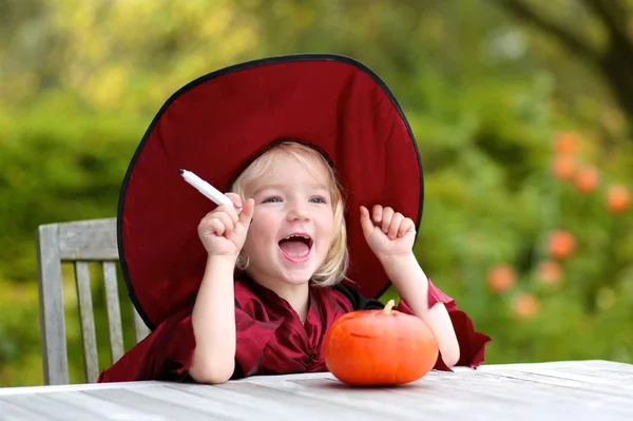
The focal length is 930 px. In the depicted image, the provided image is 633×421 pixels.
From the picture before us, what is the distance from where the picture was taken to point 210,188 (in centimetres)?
149

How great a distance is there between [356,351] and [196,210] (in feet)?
1.56

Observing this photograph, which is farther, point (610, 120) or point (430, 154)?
point (610, 120)

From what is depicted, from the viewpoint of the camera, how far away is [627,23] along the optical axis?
548cm

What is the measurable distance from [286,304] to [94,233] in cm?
62

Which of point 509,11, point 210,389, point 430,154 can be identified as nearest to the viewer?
point 210,389

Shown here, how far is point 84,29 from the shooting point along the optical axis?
537 centimetres

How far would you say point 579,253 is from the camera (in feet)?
16.5

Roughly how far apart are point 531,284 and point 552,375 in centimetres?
330

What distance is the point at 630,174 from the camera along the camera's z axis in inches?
213

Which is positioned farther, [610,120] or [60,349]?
[610,120]

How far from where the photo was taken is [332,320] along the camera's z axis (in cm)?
182

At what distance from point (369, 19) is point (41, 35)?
1957 mm

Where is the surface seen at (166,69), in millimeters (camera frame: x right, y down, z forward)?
(-858, -807, 5320)

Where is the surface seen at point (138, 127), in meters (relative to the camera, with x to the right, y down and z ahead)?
(-0.79, -0.37, 4.15)

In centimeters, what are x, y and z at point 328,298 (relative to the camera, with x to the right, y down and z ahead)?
(2, 18, 187)

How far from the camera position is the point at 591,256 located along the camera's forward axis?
5012mm

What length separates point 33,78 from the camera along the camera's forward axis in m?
5.41

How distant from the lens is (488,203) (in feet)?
15.9

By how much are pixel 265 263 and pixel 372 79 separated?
391mm

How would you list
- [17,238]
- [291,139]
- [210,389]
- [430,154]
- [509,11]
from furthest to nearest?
[509,11] → [430,154] → [17,238] → [291,139] → [210,389]

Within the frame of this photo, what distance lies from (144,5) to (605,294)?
302 centimetres

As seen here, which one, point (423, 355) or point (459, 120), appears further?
point (459, 120)
